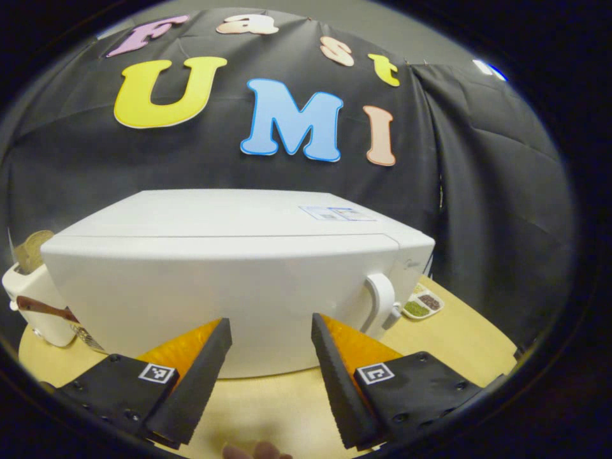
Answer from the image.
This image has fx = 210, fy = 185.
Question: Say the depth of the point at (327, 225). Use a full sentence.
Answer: The camera sees the point at (327, 225) at a depth of 22.6 centimetres.

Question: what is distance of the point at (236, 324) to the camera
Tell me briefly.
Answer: The depth of the point at (236, 324) is 15.9 centimetres.

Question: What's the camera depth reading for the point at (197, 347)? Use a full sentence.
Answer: From where the picture was taken, the point at (197, 347) is about 8.8 centimetres away.

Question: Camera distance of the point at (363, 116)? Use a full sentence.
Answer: The point at (363, 116) appears at a camera distance of 71.2 centimetres.

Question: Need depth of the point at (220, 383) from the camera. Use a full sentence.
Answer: The camera sees the point at (220, 383) at a depth of 19.8 centimetres.

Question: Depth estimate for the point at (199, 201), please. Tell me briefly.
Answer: The depth of the point at (199, 201) is 26.5 centimetres.

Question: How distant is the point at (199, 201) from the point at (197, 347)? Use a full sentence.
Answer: A straight line from the point at (197, 347) to the point at (199, 201) would be 23.8 centimetres long.

